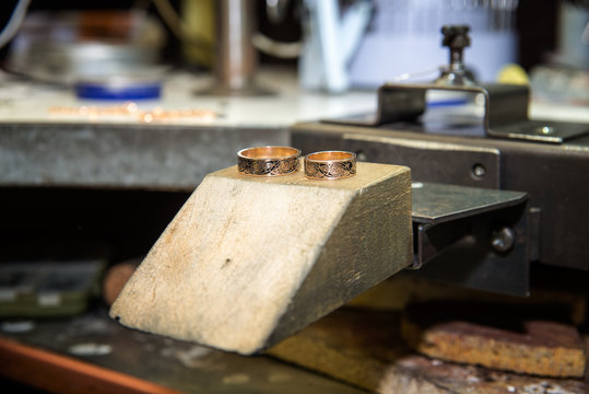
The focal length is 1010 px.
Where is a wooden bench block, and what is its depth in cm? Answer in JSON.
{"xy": [270, 255], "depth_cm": 35.1}
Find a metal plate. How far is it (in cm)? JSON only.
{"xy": [457, 201], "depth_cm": 41.1}
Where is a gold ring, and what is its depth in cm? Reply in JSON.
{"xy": [268, 161], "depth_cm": 37.6}
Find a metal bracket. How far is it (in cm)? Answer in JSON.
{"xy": [493, 116], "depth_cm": 47.2}
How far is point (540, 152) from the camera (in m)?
0.447
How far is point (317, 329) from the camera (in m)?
0.560
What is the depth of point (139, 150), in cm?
55.0
